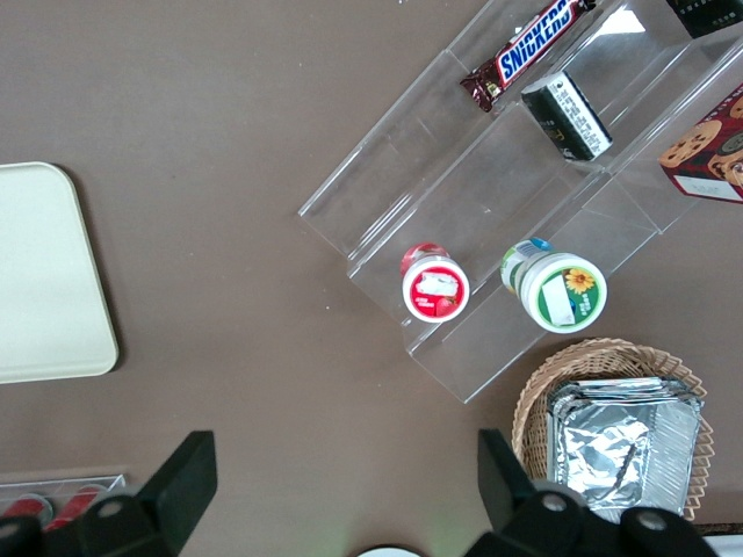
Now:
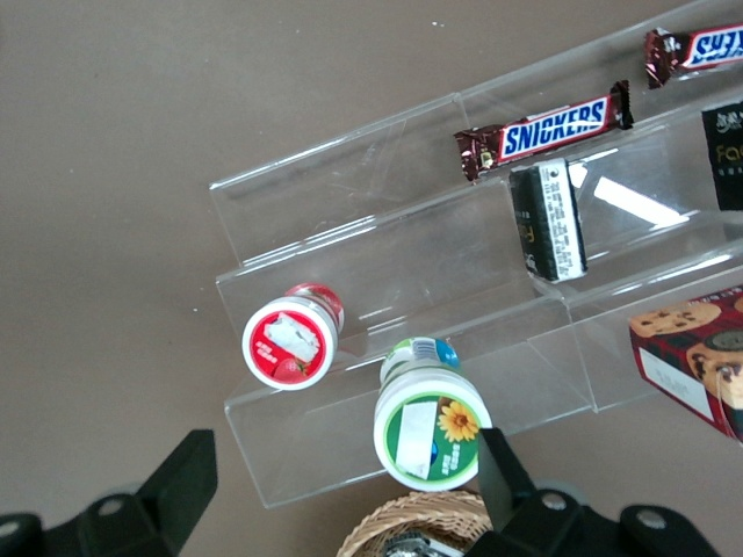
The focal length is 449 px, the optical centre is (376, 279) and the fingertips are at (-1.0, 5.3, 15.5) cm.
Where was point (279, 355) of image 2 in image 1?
[434, 300]
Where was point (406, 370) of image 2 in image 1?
[529, 266]
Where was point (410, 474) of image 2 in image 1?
[563, 325]
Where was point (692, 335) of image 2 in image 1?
[707, 151]
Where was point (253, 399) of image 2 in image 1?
[426, 337]
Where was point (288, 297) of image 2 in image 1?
[418, 261]
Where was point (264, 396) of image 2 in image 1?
[432, 332]
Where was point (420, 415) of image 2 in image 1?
[554, 287]
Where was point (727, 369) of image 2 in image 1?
[738, 165]
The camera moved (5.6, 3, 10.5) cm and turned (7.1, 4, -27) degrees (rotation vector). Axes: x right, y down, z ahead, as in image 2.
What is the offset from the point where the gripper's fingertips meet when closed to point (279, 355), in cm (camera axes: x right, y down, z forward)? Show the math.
Match in image 1: (434, 300)
Lens distortion: small
With the camera's turn undone = (434, 300) rotated by (-7.1, -4, 27) degrees = (375, 371)
Parallax in x = 375 - 279 = 96 px
Pixels from centre = 375 - 376 = -1 px
Depth = (focal length * move right - pixels from centre * move ahead) / parallax = (449 * 5.6 - (-1) * 10.5) / 96 = (2514.4 - (-10.5)) / 96 = 2524.9 / 96 = 26.3 cm
Right of the camera = (x - centre x) * depth / focal length = (279 - 376) * 26.3 / 449 = -5.7 cm
Down from the camera = (y - centre y) * depth / focal length = (355 - 279) * 26.3 / 449 = 4.5 cm
From the fingertips = (right, down, depth) - fingertips = (-5.7, 4.5, 26.3) - (-1.0, 5.3, 15.5) = (-4.7, -0.8, 10.8) cm
If I closed now, would that point be between the fingertips? no
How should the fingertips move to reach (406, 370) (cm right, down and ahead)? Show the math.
Match in image 1: (529, 266)
Lens distortion: small
With the camera's turn undone = (529, 266) rotated by (-7.1, -4, 27) degrees = (474, 383)
Parallax in x = 474 - 406 = 68 px
Pixels from centre = 474 - 376 = 98 px
Depth = (focal length * move right - pixels from centre * move ahead) / parallax = (449 * 5.6 - 98 * 10.5) / 68 = (2514.4 - 1029) / 68 = 1485.4 / 68 = 21.8 cm
Right of the camera = (x - centre x) * depth / focal length = (406 - 376) * 21.8 / 449 = 1.5 cm
Down from the camera = (y - centre y) * depth / focal length = (370 - 279) * 21.8 / 449 = 4.4 cm
From the fingertips = (right, down, depth) - fingertips = (1.5, 4.4, 21.8) - (-1.0, 5.3, 15.5) = (2.5, -0.9, 6.3) cm
If I closed now, would that point be between the fingertips? no
